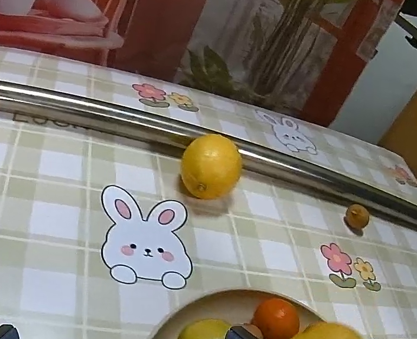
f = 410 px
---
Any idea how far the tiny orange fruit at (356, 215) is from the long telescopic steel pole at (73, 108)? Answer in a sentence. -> The direct distance between the tiny orange fruit at (356, 215) and the long telescopic steel pole at (73, 108) works out to 32.4 cm.
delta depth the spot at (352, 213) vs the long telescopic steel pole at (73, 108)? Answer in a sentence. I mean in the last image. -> Taking the long telescopic steel pole at (73, 108) as the reference, the spot at (352, 213) is farther away by 8.8 cm.
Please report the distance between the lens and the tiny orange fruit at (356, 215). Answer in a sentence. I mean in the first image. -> The distance between the camera and the tiny orange fruit at (356, 215) comes out to 44.3 cm.
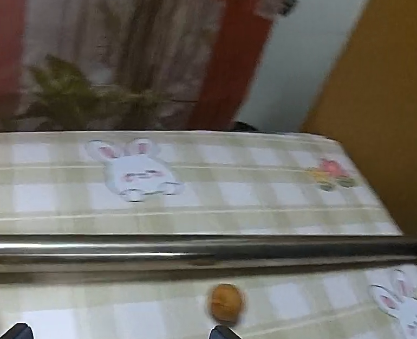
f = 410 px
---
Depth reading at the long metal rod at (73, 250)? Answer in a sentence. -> In camera coordinates, the long metal rod at (73, 250) has a depth of 26.2 cm.
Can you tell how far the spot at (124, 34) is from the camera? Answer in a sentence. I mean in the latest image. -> The spot at (124, 34) lies at roughly 55.9 cm from the camera.
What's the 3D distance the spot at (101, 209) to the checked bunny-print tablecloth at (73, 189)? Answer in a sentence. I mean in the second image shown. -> Going straight from the spot at (101, 209) to the checked bunny-print tablecloth at (73, 189) covers 3.3 cm.
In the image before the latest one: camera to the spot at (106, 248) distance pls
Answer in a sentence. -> The camera is separated from the spot at (106, 248) by 28.4 cm.
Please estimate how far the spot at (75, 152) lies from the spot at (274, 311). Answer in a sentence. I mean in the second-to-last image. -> From the spot at (75, 152) to the spot at (274, 311) it is 21.5 cm.
